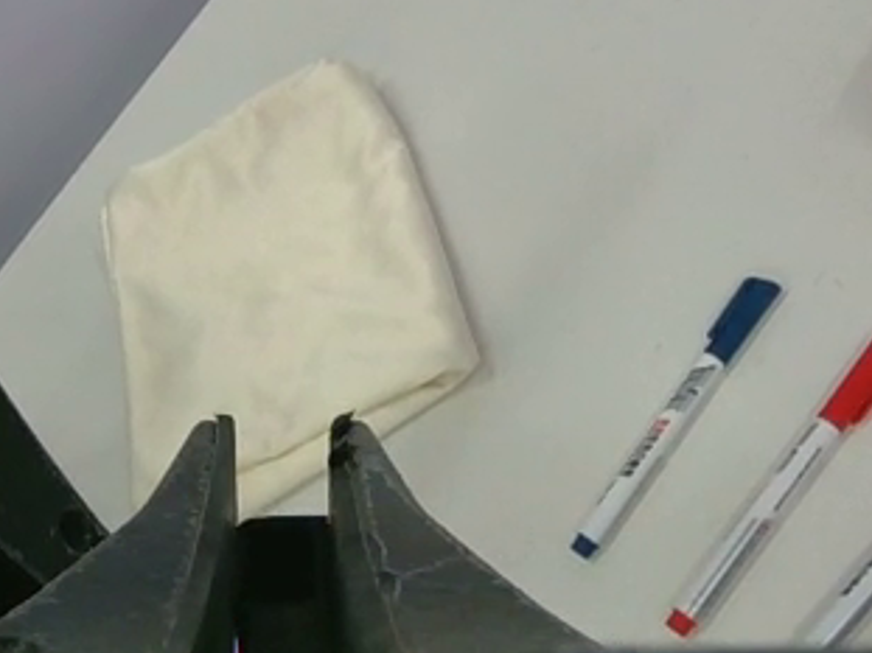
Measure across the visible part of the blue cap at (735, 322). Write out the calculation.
Actual size ≈ 3.9 cm
Edge pixels: (712, 354), (768, 280)
Apparent size = √((768 − 712)² + (354 − 280)²) = 93 px
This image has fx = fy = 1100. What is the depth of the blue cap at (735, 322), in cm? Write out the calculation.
Depth = focal length × actual size / apparent size = 1100 × 3.9 / 93 = 46.1 cm
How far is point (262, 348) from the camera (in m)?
0.576
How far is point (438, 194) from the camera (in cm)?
58.0
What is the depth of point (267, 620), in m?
0.131
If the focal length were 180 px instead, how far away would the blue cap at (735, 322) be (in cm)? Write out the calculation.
Depth = focal length × actual size / apparent size = 180 × 3.9 / 93 = 7.5 cm
